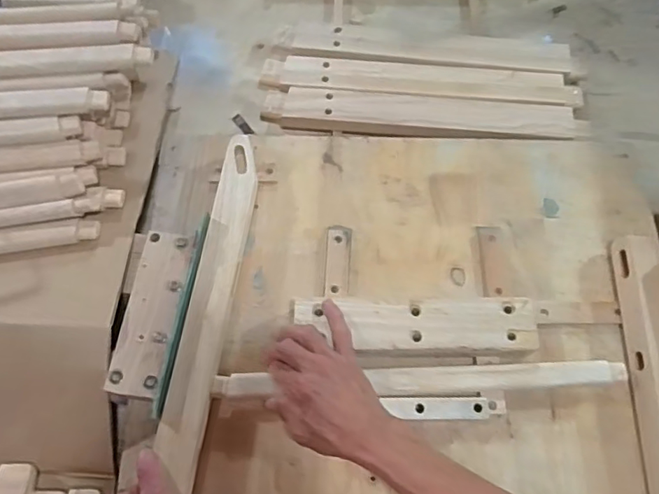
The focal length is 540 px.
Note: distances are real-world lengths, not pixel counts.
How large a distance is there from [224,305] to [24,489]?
10.08 inches

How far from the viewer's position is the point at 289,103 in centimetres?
69.9

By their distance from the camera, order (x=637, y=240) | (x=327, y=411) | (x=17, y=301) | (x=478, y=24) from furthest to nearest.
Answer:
1. (x=478, y=24)
2. (x=637, y=240)
3. (x=17, y=301)
4. (x=327, y=411)

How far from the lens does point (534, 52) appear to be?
0.746 meters

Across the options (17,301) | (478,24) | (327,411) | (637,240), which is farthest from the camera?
(478,24)

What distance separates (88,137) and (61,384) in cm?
25.7

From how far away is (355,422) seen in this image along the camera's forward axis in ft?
1.546

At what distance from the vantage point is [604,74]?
782mm

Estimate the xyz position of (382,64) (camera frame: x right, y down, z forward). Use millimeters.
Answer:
(72, -248, 733)

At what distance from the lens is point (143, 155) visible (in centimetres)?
62.4

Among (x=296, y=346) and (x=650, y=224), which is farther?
(x=650, y=224)

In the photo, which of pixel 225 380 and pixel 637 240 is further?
pixel 637 240

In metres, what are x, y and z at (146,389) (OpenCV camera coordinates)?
(-0.175, 0.136, 0.518)

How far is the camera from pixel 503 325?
1.867ft

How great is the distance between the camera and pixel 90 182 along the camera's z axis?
572 mm

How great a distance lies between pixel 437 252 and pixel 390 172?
0.383 ft

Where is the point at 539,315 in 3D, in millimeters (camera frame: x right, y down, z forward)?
(237, 78, 609)

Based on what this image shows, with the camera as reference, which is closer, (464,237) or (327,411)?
(327,411)

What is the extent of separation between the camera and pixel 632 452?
560mm

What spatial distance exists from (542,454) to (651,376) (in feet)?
0.453

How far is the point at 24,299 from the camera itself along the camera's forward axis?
538 millimetres

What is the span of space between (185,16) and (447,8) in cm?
39.1

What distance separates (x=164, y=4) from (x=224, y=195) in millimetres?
379
